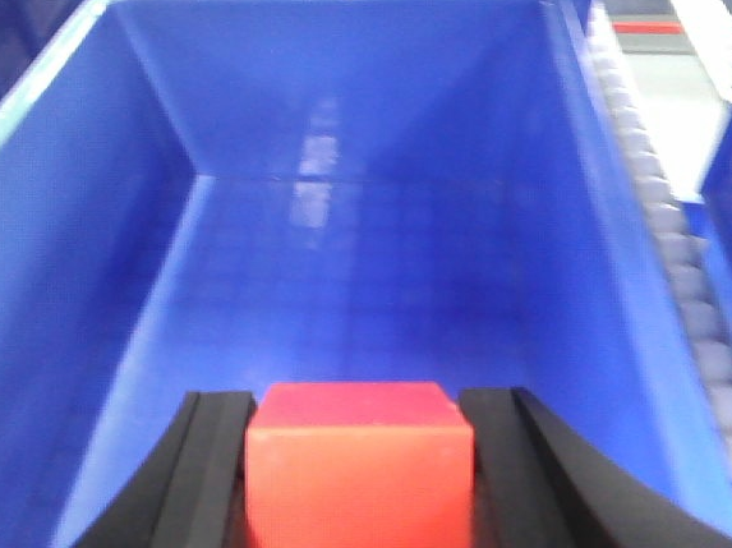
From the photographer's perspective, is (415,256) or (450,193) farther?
(450,193)

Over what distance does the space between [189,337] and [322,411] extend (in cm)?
38.8

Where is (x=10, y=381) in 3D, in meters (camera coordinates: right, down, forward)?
(-0.207, 0.063, 0.367)

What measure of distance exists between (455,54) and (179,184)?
10.74 inches

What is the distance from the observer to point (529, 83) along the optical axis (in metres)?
0.483

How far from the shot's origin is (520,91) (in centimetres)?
50.0

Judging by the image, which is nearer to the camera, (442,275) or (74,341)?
(74,341)

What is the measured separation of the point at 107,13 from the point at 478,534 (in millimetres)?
491

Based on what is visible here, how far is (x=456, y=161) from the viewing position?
558 mm

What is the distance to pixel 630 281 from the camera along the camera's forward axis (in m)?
0.273

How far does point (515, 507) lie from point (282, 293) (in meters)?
0.418

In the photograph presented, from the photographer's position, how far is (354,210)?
0.553 m

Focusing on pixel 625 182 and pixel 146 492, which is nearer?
pixel 146 492

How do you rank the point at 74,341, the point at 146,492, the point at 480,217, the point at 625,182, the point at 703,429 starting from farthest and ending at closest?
1. the point at 480,217
2. the point at 74,341
3. the point at 625,182
4. the point at 703,429
5. the point at 146,492

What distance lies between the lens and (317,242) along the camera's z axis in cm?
52.9

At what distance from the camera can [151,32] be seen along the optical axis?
49.2cm

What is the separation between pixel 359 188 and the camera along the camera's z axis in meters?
0.572

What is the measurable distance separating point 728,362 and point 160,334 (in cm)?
40.9

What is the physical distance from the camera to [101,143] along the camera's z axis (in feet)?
1.510

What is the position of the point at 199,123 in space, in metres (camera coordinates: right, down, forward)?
(-0.145, -0.133, 0.548)

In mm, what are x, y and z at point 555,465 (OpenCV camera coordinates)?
(26, 26, 88)

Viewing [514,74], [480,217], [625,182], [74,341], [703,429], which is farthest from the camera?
[480,217]

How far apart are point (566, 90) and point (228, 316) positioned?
0.932ft
